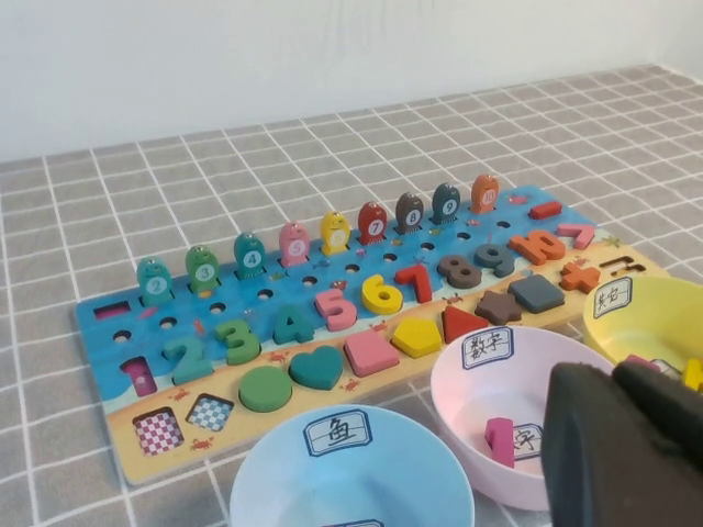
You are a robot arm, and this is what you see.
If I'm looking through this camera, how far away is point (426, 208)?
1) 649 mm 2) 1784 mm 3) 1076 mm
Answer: 1
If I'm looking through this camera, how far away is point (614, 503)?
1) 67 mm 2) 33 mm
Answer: 1
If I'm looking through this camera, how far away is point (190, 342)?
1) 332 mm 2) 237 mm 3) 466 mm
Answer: 3
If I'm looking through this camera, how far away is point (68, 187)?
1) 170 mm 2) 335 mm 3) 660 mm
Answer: 3
